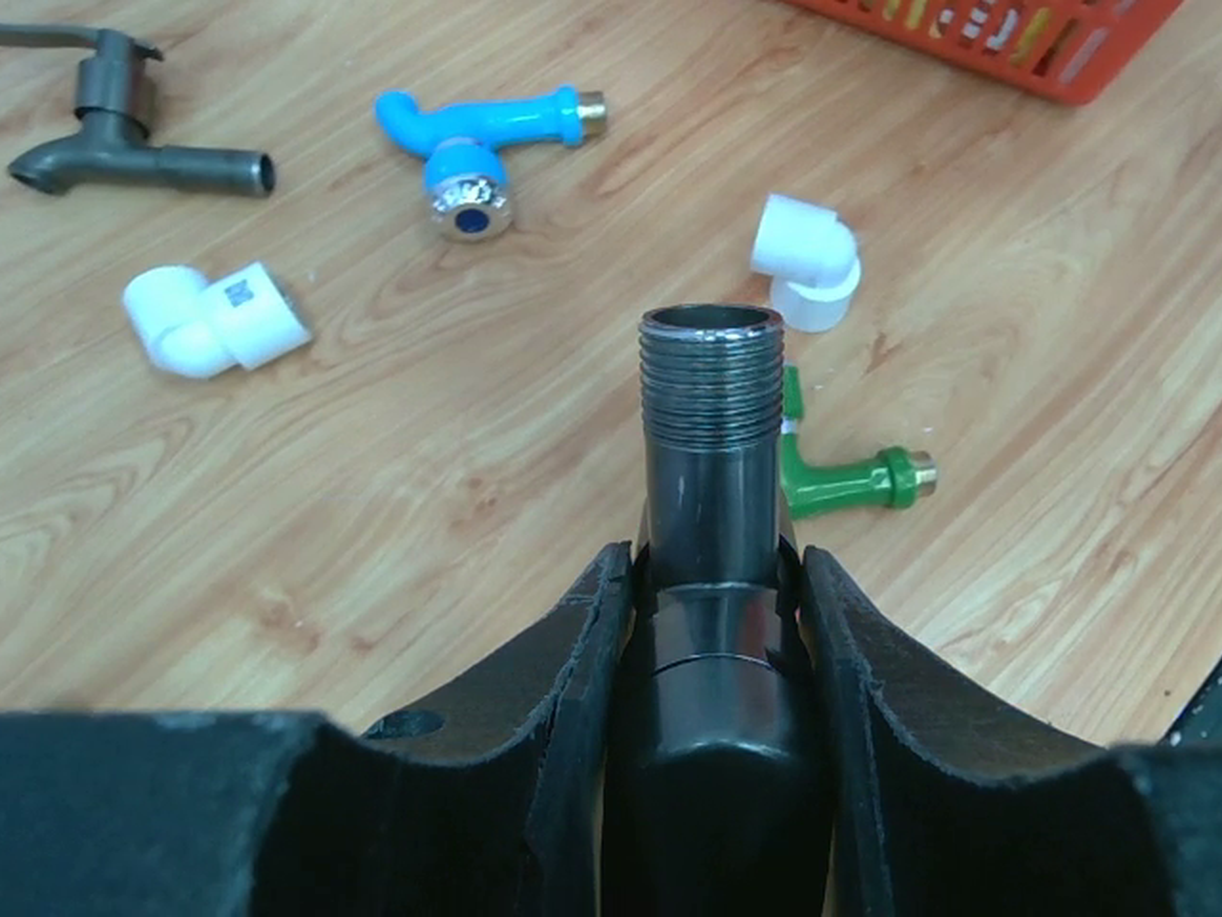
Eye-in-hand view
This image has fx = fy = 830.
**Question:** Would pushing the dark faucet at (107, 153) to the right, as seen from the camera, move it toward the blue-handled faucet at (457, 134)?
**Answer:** yes

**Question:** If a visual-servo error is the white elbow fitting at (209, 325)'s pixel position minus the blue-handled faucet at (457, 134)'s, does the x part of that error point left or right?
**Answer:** left

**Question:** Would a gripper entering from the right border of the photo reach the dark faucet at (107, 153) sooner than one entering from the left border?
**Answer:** no

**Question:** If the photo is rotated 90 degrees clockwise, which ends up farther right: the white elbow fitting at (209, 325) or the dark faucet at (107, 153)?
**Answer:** the dark faucet

